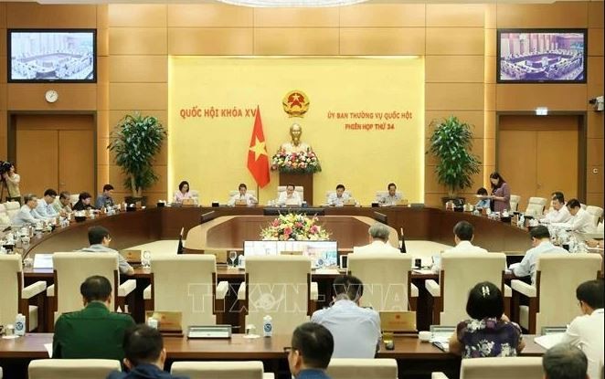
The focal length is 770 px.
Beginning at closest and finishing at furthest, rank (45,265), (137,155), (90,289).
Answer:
(90,289)
(45,265)
(137,155)

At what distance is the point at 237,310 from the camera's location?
251 inches

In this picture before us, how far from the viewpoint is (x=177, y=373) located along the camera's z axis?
286 centimetres

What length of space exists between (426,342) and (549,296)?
2.05 meters

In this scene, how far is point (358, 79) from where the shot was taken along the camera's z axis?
14.6 meters

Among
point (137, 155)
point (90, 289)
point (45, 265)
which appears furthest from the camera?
point (137, 155)

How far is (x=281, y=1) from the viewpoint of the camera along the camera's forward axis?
8.81 meters

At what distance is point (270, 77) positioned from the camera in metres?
14.6

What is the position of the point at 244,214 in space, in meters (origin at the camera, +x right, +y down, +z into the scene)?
(-0.95, 0.40, 12.59)

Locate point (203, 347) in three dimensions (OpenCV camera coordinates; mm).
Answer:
(-504, 804, 3918)

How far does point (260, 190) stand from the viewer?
14.7m

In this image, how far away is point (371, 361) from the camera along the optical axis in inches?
116

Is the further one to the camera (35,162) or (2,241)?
(35,162)

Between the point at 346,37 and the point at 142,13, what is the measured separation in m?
3.86

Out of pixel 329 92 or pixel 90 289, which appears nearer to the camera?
pixel 90 289

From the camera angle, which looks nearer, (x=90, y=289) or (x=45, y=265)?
(x=90, y=289)

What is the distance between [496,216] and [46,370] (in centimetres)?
871

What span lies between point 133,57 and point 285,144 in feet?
10.7

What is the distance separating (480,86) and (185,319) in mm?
10208

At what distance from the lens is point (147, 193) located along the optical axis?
14.5 m

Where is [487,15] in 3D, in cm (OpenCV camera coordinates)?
(352, -332, 1464)

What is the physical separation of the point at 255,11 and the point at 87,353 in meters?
11.8

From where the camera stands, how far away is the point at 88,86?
14.7 m
